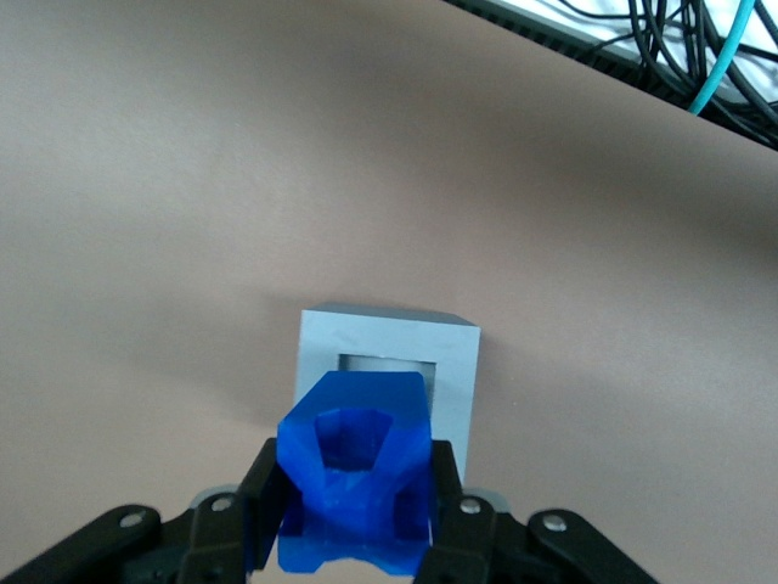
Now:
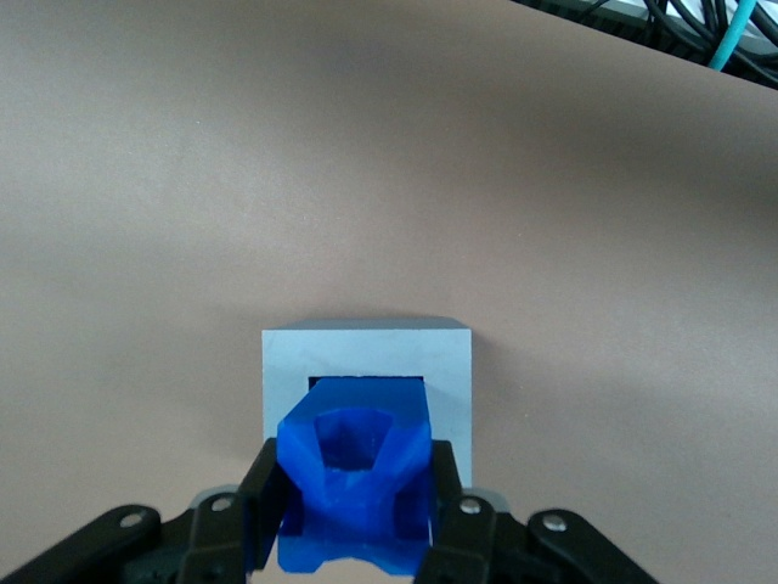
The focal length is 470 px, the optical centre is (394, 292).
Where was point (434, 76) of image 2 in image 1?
[453, 99]
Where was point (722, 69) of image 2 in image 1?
[700, 113]
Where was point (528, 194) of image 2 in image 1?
[528, 210]
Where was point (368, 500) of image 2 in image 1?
moved
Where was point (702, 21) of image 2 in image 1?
[685, 70]
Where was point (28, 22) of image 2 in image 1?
[81, 19]
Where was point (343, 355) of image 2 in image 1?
[372, 343]
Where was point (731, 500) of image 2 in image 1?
[681, 482]
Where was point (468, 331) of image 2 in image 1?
[477, 328]
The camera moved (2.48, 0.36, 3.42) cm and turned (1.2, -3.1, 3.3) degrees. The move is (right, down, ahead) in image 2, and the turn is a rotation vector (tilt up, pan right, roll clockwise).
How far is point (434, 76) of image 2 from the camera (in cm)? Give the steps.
Same point in image 1: (453, 99)
Lens distortion: small
Corrected for the turn = (453, 99) rotated by (-1.2, 3.1, -3.3) degrees = (467, 105)
Disparity in x = 467 - 434 = 33 px
Pixels from centre = 467 - 394 = 73 px
Depth = (focal length × move right - pixels from centre × move ahead) / disparity = (470 × 2.48 - 73 × 3.42) / 33 = (1165.6 - 249.66) / 33 = 915.94 / 33 = 27.8 cm
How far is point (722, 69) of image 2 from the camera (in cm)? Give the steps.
Same point in image 1: (700, 113)
Lens distortion: small
Corrected for the turn = (700, 113) rotated by (-1.2, 3.1, -3.3) degrees = (724, 99)
Disparity in y = 99 - 69 = 30 px
Pixels from centre = 99 - 292 = -193 px
Depth = (focal length × move down - pixels from centre × move ahead) / disparity = (470 × 0.36 - (-193) × 3.42) / 30 = (169.2 - (-660.06)) / 30 = 829.26 / 30 = 27.6 cm
